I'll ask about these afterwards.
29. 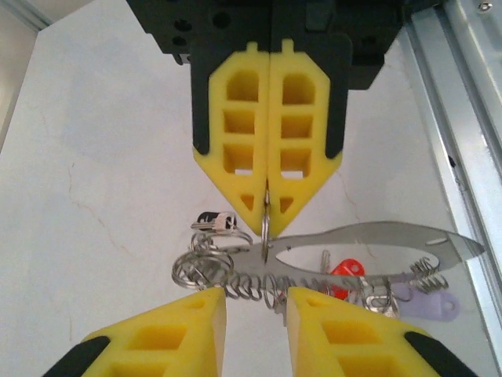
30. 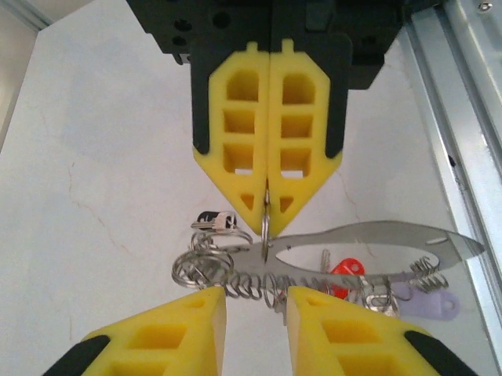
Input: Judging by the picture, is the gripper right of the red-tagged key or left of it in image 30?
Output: left
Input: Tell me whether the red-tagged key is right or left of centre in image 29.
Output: right
